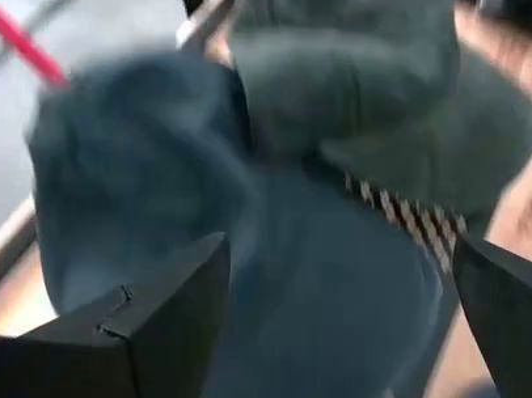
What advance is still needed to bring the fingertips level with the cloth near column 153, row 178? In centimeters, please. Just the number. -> 8.9
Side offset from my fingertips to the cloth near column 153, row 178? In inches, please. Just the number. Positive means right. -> -3.1
